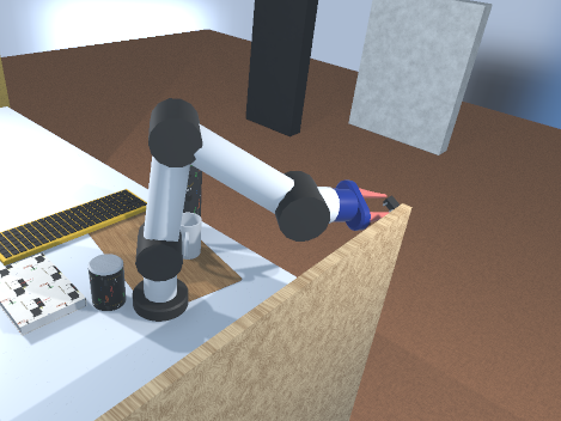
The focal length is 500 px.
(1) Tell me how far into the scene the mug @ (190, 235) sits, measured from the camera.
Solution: about 122.5 cm
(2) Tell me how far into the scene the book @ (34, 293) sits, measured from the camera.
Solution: about 105.5 cm
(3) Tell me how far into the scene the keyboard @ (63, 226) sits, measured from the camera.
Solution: about 129.3 cm
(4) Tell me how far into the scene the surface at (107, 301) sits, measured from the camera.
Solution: about 104.9 cm
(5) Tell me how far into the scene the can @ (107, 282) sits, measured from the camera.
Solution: about 102.3 cm
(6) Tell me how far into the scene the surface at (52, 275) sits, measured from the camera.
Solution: about 111.2 cm
